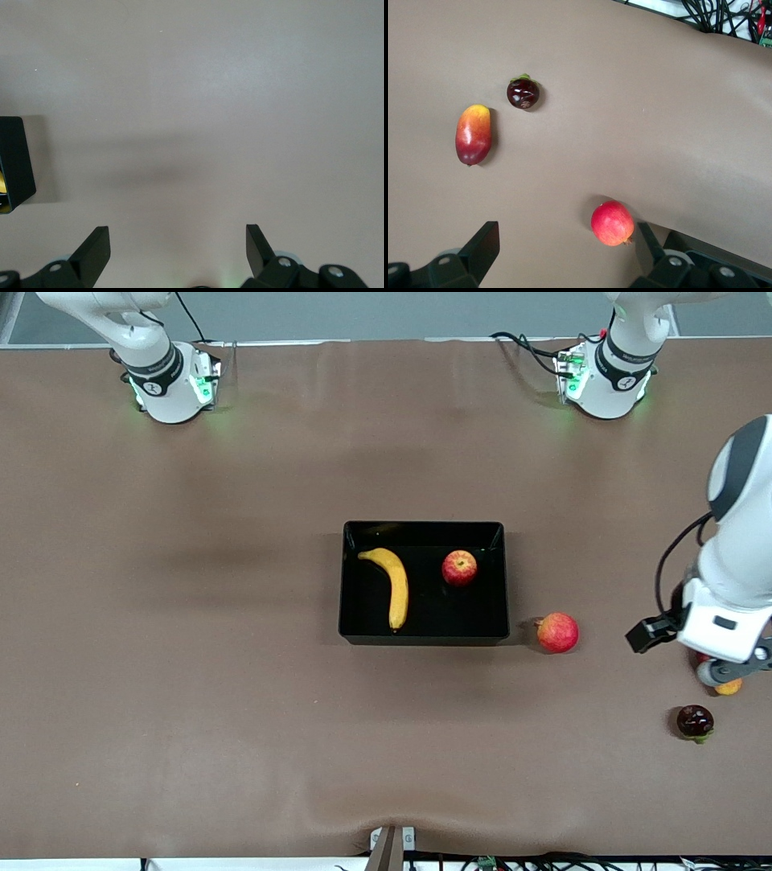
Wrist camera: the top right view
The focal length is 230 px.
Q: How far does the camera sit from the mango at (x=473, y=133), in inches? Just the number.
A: 17.4
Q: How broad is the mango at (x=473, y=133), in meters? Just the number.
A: 0.064
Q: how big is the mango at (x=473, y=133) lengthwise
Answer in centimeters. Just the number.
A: 11.7
